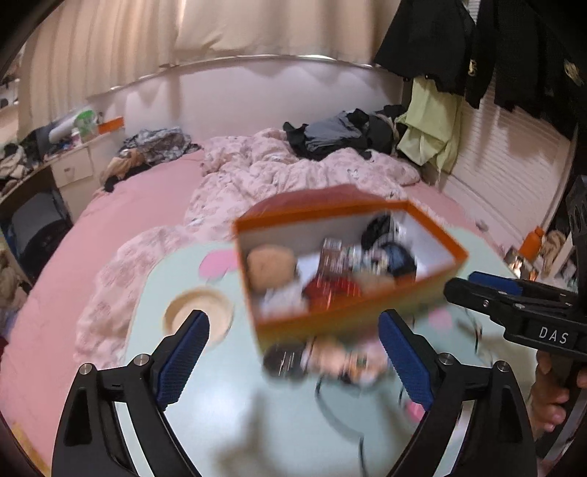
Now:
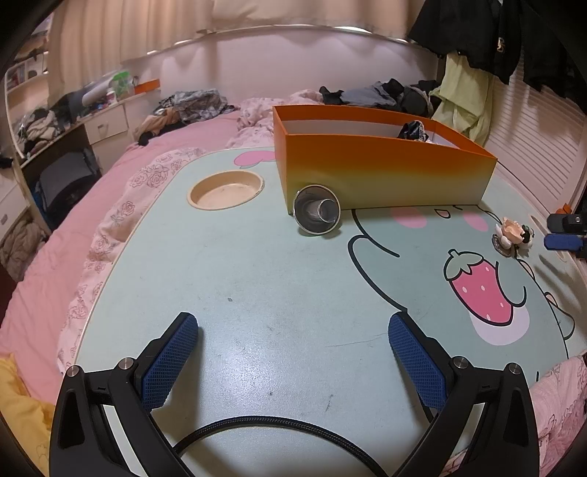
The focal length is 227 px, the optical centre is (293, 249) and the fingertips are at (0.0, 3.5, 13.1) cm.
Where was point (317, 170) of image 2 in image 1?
[281, 333]
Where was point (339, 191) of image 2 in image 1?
[305, 336]
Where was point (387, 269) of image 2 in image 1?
[351, 409]
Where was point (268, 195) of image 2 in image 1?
[238, 331]
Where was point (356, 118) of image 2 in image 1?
[320, 217]
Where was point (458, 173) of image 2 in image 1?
[423, 289]
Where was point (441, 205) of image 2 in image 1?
[406, 308]
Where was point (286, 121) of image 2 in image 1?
[246, 234]
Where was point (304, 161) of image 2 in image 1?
[268, 331]
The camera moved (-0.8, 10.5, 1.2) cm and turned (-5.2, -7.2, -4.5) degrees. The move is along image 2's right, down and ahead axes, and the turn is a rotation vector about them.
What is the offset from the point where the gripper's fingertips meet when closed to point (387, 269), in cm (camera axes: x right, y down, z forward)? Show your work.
Match in image 1: (351, 409)
Lens distortion: too large to triangulate
Depth by eye ≈ 14.1 cm
Right of the camera ≈ 6.3 cm
Down from the camera ≈ 1.3 cm
Offset = (right, down, depth) − fingertips = (6.3, 1.3, 14.1) − (0.0, 3.5, 13.1) = (6.3, -2.2, 1.0) cm
Would the fingertips close on that exact spot? no
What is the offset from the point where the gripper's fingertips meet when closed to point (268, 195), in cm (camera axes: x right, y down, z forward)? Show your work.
Match in image 1: (238, 331)
Lens distortion: small
With the camera's turn undone = (238, 331) rotated by (5.2, 7.2, 4.5) degrees = (263, 304)
Parallax in y = 304 − 195 = 109 px
Pixels from centre = 304 − 249 = 55 px
Depth = (focal length × move down − pixels from centre × move ahead) / parallax = (227 × 10.5 − 55 × 1.2) / 109 = (2383.5 − 66) / 109 = 2317.5 / 109 = 21.3 cm
Right of the camera ≈ -2.4 cm
Down from the camera ≈ -5.2 cm
Offset = (right, down, depth) − fingertips = (-2.4, -5.2, 21.3) − (0.0, 3.5, 13.1) = (-2.4, -8.7, 8.2) cm
Would the fingertips close on that exact spot? no
